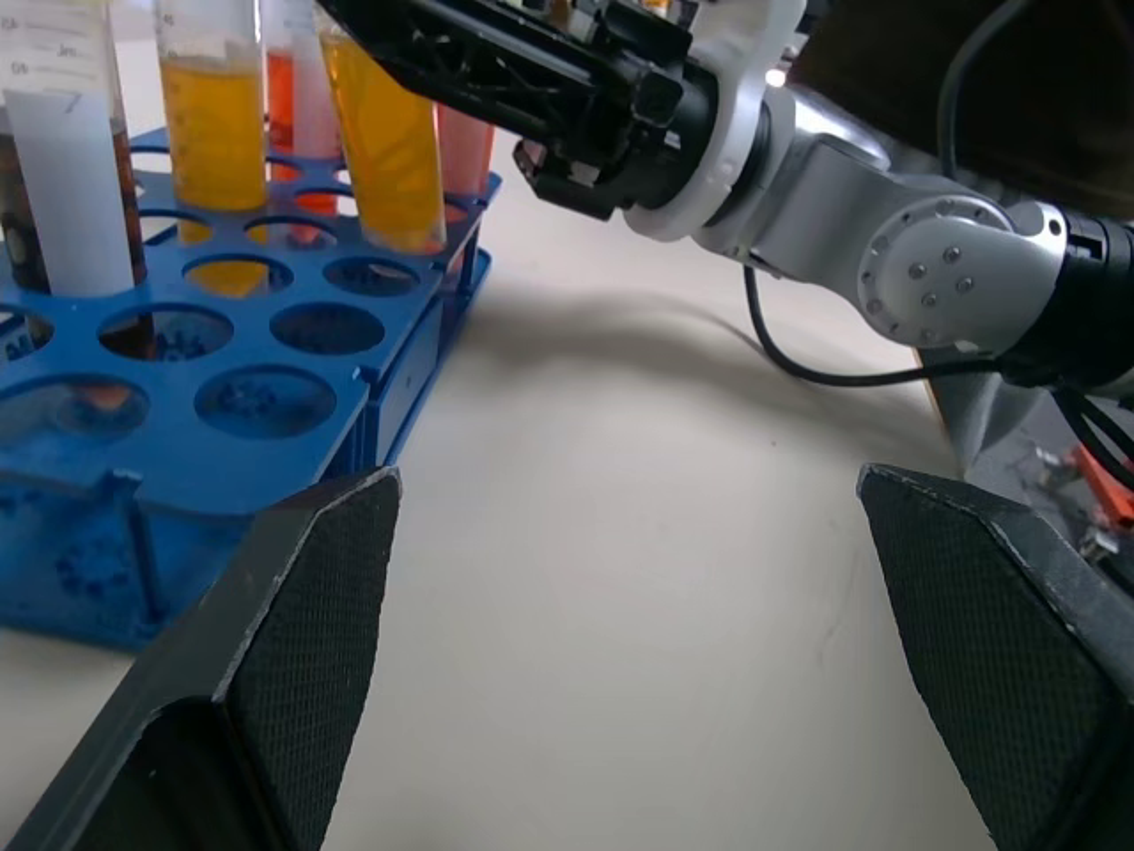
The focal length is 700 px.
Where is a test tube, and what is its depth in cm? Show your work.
Location: (387, 124)
Opposite edges: (343, 138), (435, 118)
Apparent span = sqrt((435 - 343)^2 + (138 - 118)^2) = 94 px
Physical span: about 2.9 cm
Distance from the camera = focal length * physical span / apparent span = 700 * 2.9 / 94 = 21.6 cm
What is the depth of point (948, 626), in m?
0.08
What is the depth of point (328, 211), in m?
0.27
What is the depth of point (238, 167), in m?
0.23
